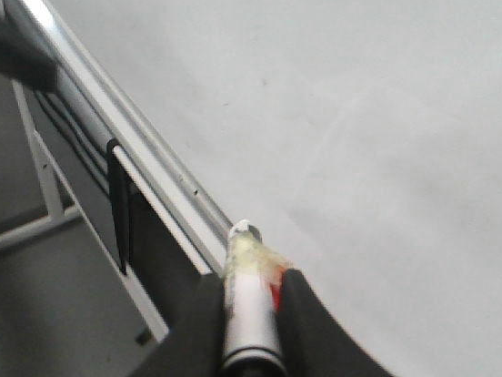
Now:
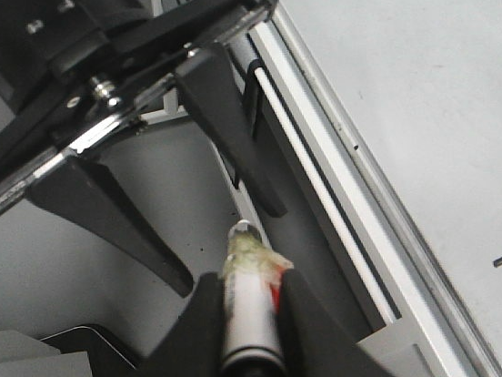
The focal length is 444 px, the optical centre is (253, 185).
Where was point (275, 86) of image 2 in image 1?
[131, 160]
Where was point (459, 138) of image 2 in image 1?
[254, 158]
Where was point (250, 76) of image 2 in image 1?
[110, 155]
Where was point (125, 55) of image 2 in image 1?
moved
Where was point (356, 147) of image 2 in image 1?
[195, 192]
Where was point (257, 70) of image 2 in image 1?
[115, 148]
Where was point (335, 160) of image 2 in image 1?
[186, 211]
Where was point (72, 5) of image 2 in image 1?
out of view
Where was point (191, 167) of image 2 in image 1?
[84, 269]
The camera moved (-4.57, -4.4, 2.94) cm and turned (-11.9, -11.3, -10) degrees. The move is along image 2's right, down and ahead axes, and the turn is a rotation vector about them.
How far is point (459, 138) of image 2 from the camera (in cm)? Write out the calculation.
Same point in image 1: (254, 158)
Lens distortion: small
Without the rotation = (254, 158) rotated by (11.9, 11.3, 10) degrees = (358, 70)
Shift in x = 358 - 459 = -101 px
Pixels from centre = 358 - 253 = 105 px
Depth = (focal length · move right - pixels from centre · move ahead) / shift = (444 · (-4.57) - 105 · 2.94) / (-101) = (-2029.08 - 308.7) / (-101) = -2337.78 / (-101) = 23.1 cm
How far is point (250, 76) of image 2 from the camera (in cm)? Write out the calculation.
Same point in image 1: (110, 155)
Lens distortion: small
Without the rotation = (110, 155) rotated by (11.9, 11.3, 10) degrees = (213, 46)
Shift in x = 213 - 250 = -37 px
Pixels from centre = 213 - 253 = -40 px
Depth = (focal length · move right - pixels from centre · move ahead) / shift = (444 · (-4.57) - (-40) · 2.94) / (-37) = (-2029.08 - (-117.6)) / (-37) = -1911.48 / (-37) = 51.7 cm
